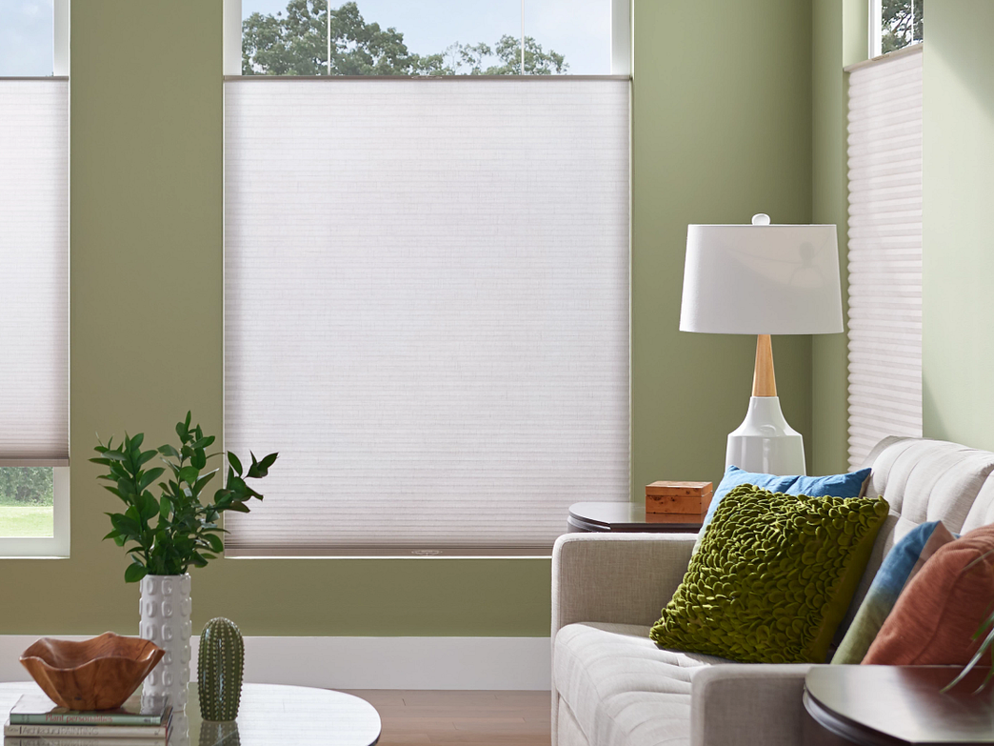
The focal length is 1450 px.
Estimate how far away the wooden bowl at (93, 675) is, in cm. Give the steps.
Opposite edges: (22, 664), (163, 651)
Real size ≈ 27.5 cm
Size in the image = √((163 - 22)² + (664 - 651)²) = 142 px
Depth = focal length · real size / size in the image = 1450 · 27.5 / 142 = 280.8 cm
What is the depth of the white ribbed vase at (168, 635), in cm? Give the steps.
Opposite edges: (175, 575), (174, 706)
Real size ≈ 27.2 cm
Size in the image = √((175 - 174)² + (706 - 575)²) = 131 px
Depth = focal length · real size / size in the image = 1450 · 27.2 / 131 = 301.1 cm
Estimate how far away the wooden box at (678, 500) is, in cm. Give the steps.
Opposite edges: (645, 500), (711, 500)
Real size ≈ 19.6 cm
Size in the image = 711 - 645 = 66 px
Depth = focal length · real size / size in the image = 1450 · 19.6 / 66 = 430.6 cm
